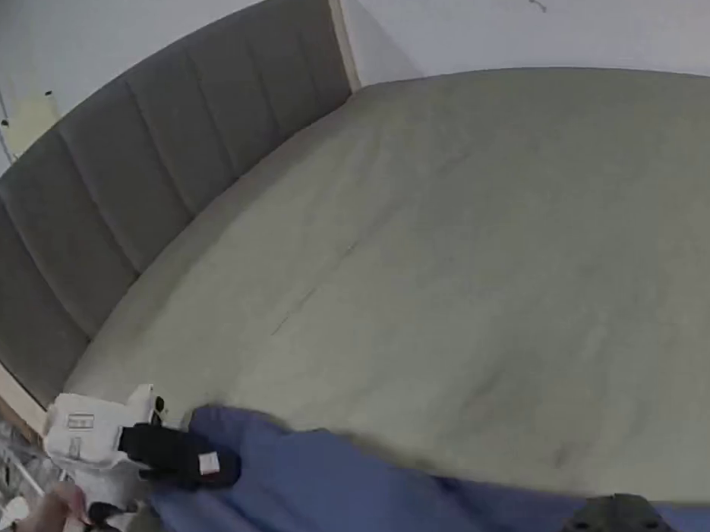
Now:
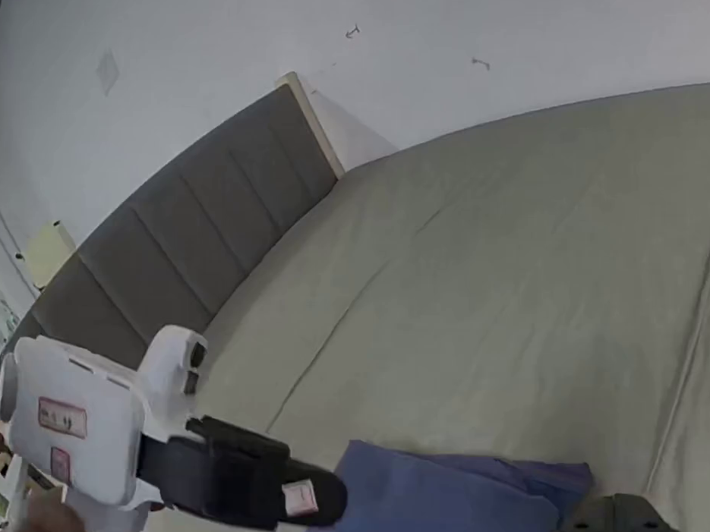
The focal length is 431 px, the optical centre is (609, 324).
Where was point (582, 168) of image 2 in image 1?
[641, 142]
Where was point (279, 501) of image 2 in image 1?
moved
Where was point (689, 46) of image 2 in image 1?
out of view
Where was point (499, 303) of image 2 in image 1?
[547, 274]
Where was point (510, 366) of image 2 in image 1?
[563, 355]
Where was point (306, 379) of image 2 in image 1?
[295, 317]
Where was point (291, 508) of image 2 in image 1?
moved
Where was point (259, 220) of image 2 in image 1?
[260, 121]
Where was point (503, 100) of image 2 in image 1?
[551, 49]
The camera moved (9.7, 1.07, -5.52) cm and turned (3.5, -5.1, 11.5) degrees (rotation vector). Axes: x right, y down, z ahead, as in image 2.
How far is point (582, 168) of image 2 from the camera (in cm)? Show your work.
Match in image 1: (641, 142)
Lens distortion: too large to triangulate
Depth ≈ 69.4 cm
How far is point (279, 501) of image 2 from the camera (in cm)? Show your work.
Match in image 1: it moved, so can't triangulate
Depth ≈ 18.6 cm
